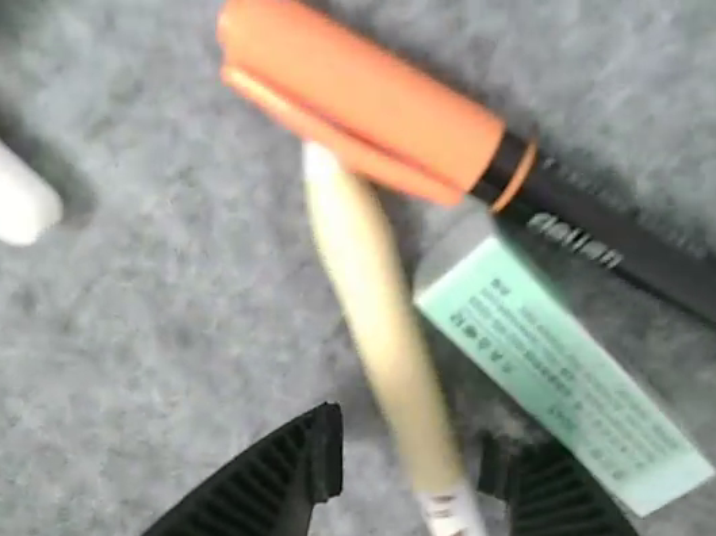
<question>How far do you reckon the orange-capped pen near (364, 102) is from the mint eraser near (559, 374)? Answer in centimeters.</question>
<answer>5.3 centimeters</answer>
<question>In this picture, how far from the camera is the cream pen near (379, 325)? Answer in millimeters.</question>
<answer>104 millimeters</answer>
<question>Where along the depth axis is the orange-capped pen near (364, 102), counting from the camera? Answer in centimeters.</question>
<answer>8.6 centimeters</answer>
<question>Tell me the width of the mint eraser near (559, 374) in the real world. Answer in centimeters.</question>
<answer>1.7 centimeters</answer>
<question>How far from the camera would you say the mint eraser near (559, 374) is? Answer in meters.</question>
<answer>0.101 meters</answer>
